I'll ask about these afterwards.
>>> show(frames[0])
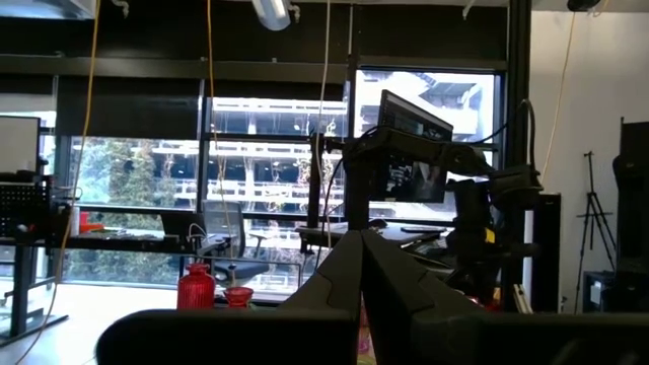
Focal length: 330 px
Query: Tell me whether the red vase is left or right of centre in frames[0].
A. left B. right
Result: A
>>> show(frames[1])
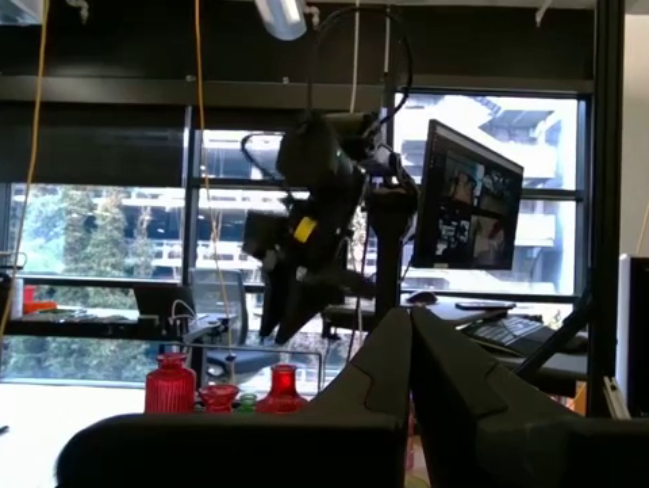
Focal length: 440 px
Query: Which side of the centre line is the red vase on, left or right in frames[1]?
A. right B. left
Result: B
